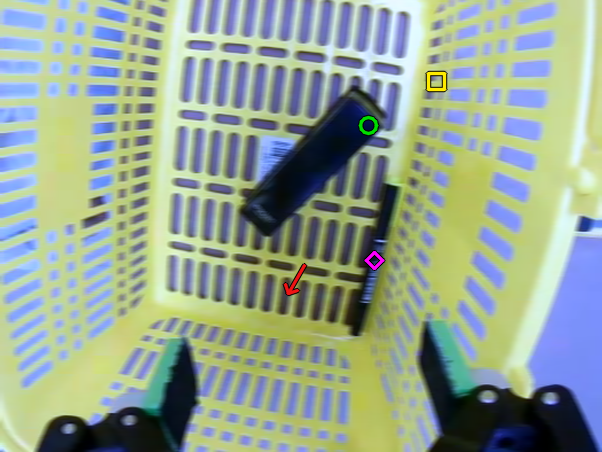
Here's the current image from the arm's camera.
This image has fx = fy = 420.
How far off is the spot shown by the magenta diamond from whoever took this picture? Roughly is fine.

roughly 31 centimeters

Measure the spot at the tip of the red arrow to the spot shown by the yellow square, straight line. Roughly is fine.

roughly 20 centimeters

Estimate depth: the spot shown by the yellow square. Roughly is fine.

roughly 25 centimeters

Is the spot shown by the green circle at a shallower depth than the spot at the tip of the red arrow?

yes

